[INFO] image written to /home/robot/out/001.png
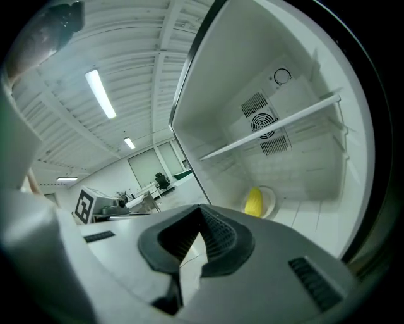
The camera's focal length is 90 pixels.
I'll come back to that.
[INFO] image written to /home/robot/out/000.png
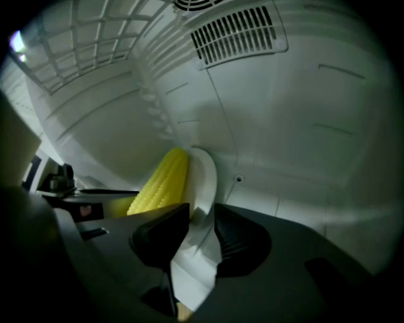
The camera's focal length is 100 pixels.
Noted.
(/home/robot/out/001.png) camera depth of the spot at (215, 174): 14.3in
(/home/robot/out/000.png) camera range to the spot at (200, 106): 5.1in
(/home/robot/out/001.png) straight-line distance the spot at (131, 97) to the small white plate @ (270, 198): 117.4in
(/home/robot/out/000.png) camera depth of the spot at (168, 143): 8.9in
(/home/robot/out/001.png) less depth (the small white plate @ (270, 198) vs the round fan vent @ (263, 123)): the round fan vent
